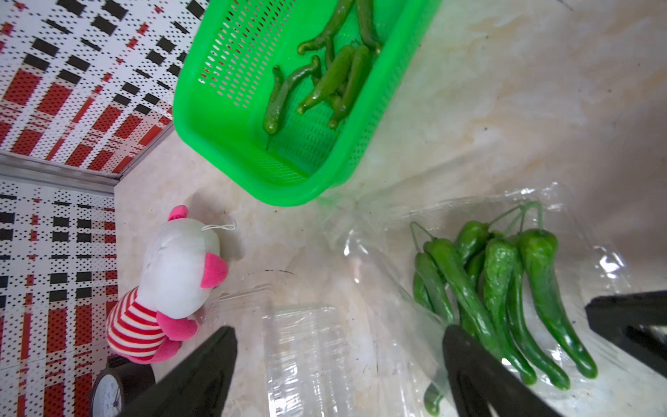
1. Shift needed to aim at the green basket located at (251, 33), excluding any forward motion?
Left 115 mm, up 141 mm
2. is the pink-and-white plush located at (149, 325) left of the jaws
Yes
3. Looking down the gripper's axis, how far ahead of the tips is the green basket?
324 mm
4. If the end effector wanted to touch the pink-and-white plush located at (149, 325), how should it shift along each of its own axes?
Left 244 mm, down 181 mm, forward 145 mm
